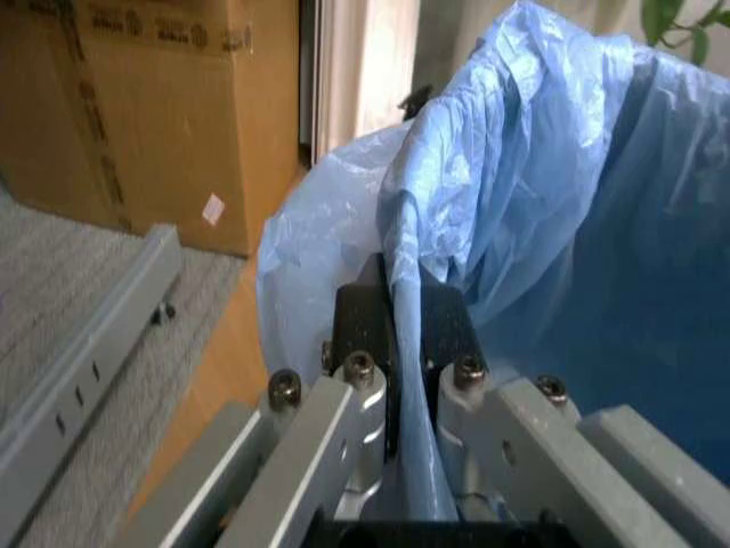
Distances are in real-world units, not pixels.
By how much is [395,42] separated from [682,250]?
2.555ft

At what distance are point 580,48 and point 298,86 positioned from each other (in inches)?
32.85

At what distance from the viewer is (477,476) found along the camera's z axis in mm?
88

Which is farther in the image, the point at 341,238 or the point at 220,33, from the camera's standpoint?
the point at 220,33

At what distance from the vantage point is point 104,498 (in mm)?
443

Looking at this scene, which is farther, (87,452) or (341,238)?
(87,452)

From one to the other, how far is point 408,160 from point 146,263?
1.882 feet

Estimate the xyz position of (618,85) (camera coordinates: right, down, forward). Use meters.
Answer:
(0.107, -0.060, 0.154)

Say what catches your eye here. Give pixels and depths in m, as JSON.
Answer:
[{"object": "light-blue bag", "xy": [456, 217], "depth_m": 0.149}]

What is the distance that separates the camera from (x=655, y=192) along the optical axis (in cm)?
17.0

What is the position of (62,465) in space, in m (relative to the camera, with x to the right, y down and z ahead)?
(-0.374, 0.177, 0.461)

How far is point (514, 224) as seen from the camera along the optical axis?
0.178m

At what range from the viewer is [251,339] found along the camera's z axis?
625mm

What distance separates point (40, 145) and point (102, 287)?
0.249 meters

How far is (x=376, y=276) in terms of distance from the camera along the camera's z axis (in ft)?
0.396

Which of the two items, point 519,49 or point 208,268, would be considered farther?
point 208,268

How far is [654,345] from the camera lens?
0.660ft

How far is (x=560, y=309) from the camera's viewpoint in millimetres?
213
